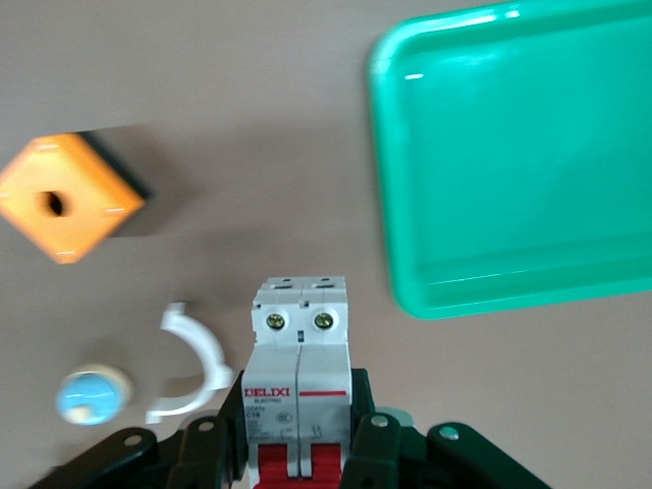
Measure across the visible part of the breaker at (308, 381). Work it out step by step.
Physical span ≈ 3.6 cm
Opposite edges: (241, 383), (350, 381)
Apparent span = √((350 − 241)² + (383 − 381)²) = 109 px
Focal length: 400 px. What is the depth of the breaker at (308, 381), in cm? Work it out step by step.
Depth = focal length × physical span ÷ apparent span = 400 × 3.6 ÷ 109 = 13.2 cm
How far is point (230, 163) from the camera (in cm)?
35.8
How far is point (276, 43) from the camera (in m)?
0.323
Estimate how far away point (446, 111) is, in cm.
34.4
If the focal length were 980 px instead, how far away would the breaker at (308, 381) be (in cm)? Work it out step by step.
Depth = focal length × physical span ÷ apparent span = 980 × 3.6 ÷ 109 = 32.4 cm
